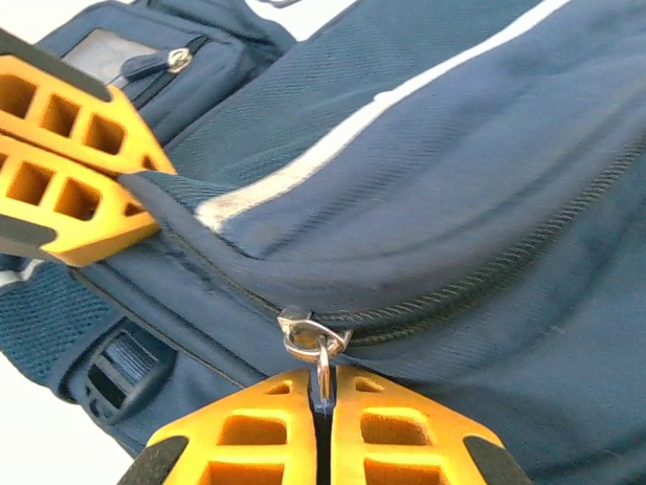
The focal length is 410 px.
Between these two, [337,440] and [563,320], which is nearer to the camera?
[337,440]

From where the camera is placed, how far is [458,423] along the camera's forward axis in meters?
0.067

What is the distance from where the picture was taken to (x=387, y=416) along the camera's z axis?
0.072m

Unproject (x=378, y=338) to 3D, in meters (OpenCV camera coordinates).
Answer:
(0.013, 0.023, 0.096)

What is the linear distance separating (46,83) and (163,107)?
0.086 m

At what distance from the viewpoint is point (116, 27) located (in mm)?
243

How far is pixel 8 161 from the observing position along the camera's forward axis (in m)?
0.091

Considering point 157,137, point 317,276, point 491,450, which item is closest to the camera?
point 491,450

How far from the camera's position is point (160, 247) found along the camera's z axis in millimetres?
114

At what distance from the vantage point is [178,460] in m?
0.058

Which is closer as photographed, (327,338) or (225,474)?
(225,474)

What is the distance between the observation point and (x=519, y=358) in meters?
0.098

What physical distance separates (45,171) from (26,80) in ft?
0.071

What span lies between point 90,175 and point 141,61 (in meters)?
0.130

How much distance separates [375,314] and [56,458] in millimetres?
194

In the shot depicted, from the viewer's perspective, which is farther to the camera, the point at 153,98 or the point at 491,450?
the point at 153,98

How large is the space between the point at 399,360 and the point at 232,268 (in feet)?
0.147

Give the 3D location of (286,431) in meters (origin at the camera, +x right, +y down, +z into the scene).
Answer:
(-0.006, 0.033, 0.072)

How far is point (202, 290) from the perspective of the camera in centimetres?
11.2

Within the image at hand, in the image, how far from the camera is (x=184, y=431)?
0.215 ft

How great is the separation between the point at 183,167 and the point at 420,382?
117 millimetres

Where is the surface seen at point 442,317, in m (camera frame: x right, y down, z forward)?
(0.028, 0.018, 0.097)

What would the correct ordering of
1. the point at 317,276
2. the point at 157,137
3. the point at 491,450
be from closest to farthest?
the point at 491,450, the point at 317,276, the point at 157,137
